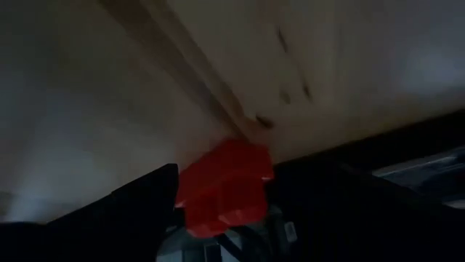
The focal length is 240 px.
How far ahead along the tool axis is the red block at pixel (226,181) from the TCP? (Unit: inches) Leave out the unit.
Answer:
0.2
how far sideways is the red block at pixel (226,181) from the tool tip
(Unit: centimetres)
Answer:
left 1.5
